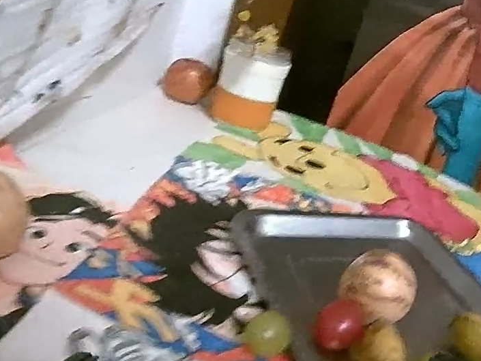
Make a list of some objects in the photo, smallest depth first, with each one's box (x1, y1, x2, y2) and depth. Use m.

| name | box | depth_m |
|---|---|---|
| green grape | [243, 311, 291, 358] | 0.281 |
| brown round fruit | [338, 250, 417, 323] | 0.318 |
| white orange jar | [210, 39, 291, 131] | 0.594 |
| brown round fruit | [161, 59, 215, 104] | 0.629 |

